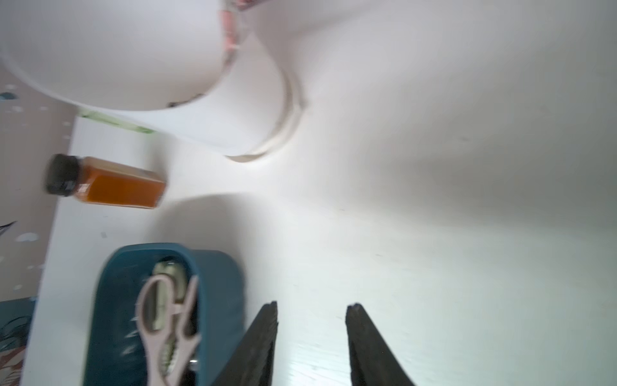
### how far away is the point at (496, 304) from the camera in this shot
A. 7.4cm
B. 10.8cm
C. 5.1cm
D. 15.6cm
D. 15.6cm

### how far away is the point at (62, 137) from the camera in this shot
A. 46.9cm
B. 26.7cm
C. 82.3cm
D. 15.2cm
A. 46.9cm

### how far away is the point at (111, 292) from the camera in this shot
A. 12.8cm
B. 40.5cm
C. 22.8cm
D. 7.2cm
C. 22.8cm

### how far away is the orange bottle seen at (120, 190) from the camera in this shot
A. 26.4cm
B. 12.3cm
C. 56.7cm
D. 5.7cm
A. 26.4cm

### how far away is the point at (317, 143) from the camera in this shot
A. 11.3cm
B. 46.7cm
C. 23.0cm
C. 23.0cm

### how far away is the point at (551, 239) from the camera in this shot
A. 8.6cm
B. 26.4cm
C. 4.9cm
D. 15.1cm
D. 15.1cm

